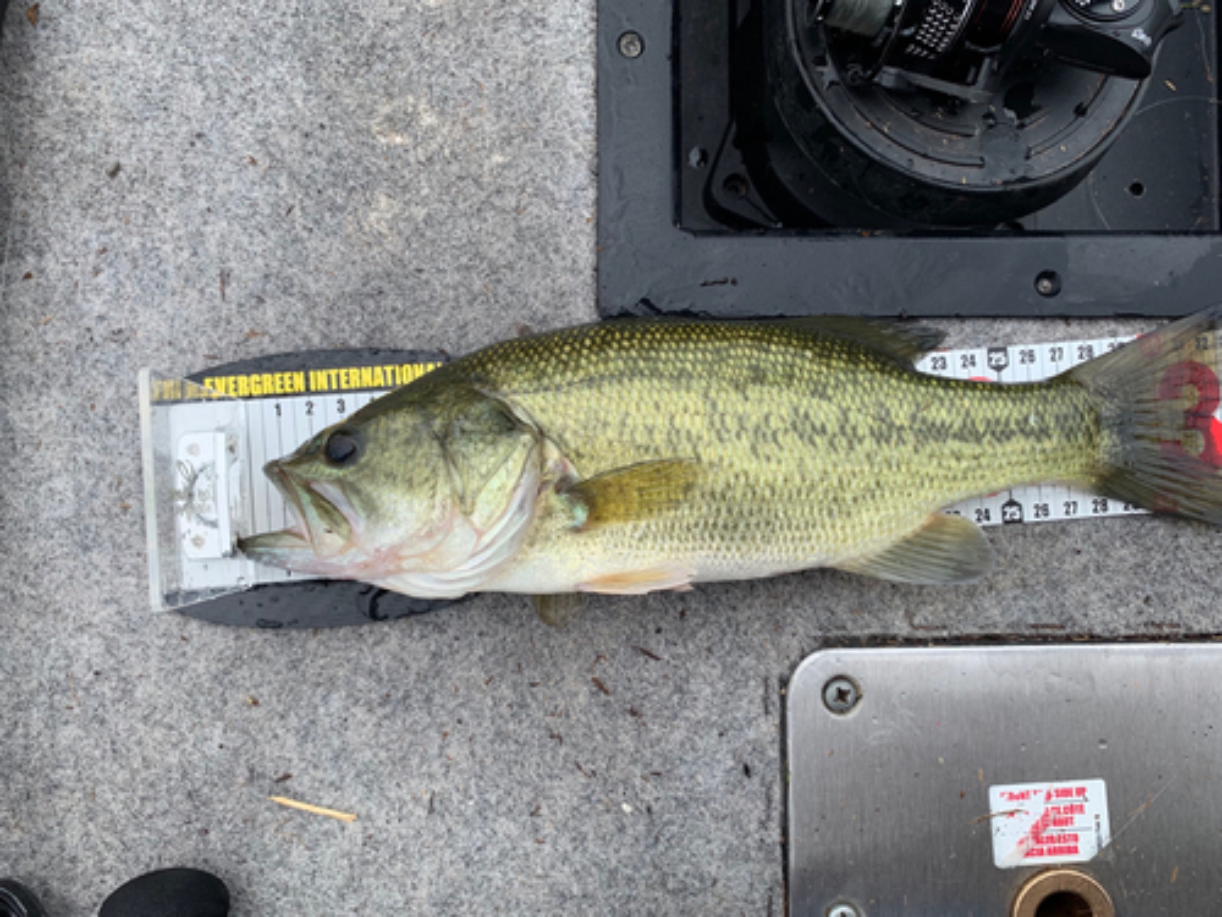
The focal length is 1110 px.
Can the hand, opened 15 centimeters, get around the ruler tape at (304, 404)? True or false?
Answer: True.
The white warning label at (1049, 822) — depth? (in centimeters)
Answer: 37.9
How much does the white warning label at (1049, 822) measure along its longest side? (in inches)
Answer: 1.5
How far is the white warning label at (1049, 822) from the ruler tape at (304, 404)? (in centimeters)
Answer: 29.0
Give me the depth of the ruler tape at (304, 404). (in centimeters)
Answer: 37.7
